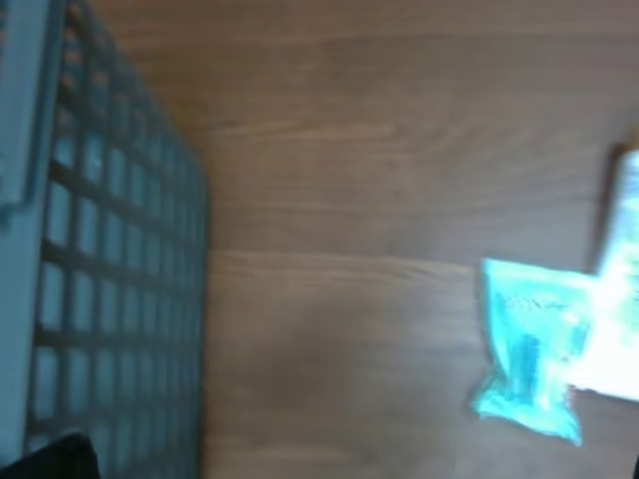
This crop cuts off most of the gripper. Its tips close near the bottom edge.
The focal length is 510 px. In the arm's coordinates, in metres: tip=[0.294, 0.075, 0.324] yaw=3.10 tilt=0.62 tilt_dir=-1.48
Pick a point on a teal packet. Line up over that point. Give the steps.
Teal packet: at (537, 297)
Where the gripper would land: (394, 387)
Offset right in the picture ≈ 0.113 m
Offset up in the picture ≈ 0.071 m
Picture right, in the arm's axes = (cos(yaw), sin(yaw)) = (cos(3.10), sin(3.10)) = (-0.999, 0.042)
Picture up, in the arm's axes = (-sin(yaw), cos(yaw)) = (-0.042, -0.999)
Move = offset right × picture right + offset up × picture up = 0.113 × (-0.999, 0.042) + 0.071 × (-0.042, -0.999) = (-0.116, -0.066) m
Target = tip + move = (0.294, 0.075) + (-0.116, -0.066) = (0.178, 0.009) m
Distance to move = √((-0.116)² + (-0.066)²) = 0.133 m
Lined up already (within 0.02 m)? 0.133 ≥ 0.02, so no
